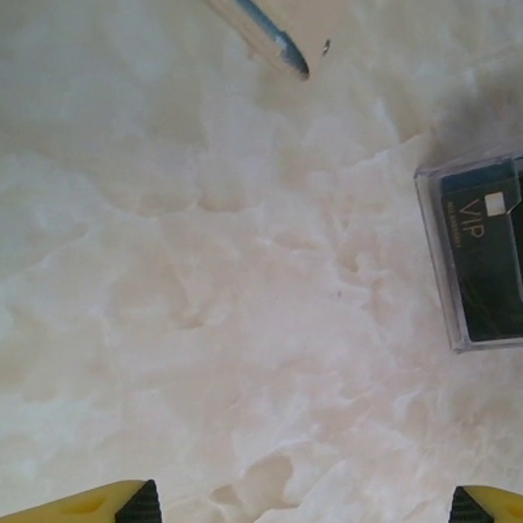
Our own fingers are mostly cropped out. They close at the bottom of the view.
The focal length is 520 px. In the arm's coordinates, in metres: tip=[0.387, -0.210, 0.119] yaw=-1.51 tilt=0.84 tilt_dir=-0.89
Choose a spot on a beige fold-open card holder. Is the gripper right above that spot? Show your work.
Beige fold-open card holder: pixel (291, 32)
Where the gripper would land: (95, 420)
Error right in the image ≈ 0.077 m
Error up in the image ≈ 0.154 m
Image right, in the arm's axes = (cos(yaw), sin(yaw)) = (cos(-1.51), sin(-1.51)) = (0.061, -0.998)
Image up, in the arm's axes = (-sin(yaw), cos(yaw)) = (0.998, 0.061)
Move = error right × image right + error up × image up = 0.077 × (0.061, -0.998) + 0.154 × (0.998, 0.061) = (0.158, -0.067) m
Goal = tip + move = (0.387, -0.210) + (0.158, -0.067) = (0.545, -0.277) m
Distance to move = √(0.158² + (-0.067)²) = 0.172 m
Lined up (within 0.02 m)? 0.172 ≥ 0.02, so no
